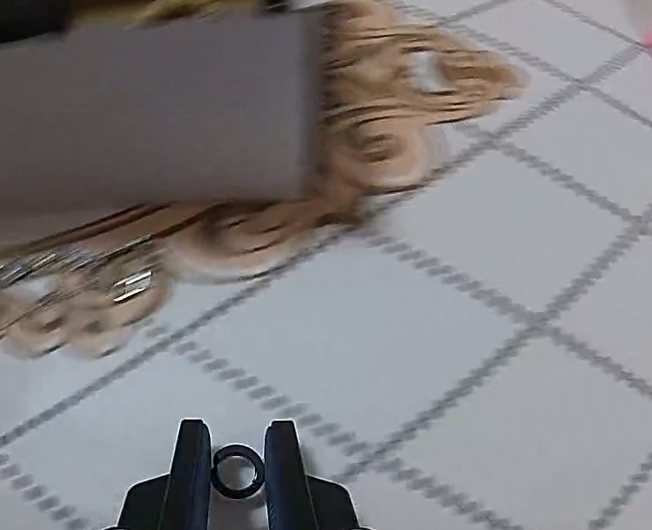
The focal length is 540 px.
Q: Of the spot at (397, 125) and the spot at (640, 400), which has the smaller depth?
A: The spot at (640, 400).
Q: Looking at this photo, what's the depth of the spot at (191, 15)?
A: 20.5 cm, roughly.
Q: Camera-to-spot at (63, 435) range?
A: Roughly 12.9 cm from the viewpoint.
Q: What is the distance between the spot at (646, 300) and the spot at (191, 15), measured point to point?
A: Approximately 20.2 cm.
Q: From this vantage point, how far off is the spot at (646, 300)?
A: 15.9 cm from the camera.
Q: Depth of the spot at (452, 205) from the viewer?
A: 17.0 cm or so.
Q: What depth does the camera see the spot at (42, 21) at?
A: Close to 17.4 cm.
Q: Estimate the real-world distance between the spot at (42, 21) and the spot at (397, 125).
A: Estimated: 13.9 cm.
